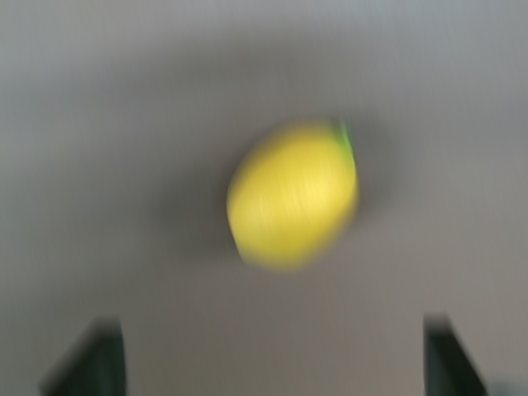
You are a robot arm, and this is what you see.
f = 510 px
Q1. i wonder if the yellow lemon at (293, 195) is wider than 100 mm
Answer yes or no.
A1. no

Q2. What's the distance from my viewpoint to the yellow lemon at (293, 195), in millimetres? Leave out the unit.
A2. 278

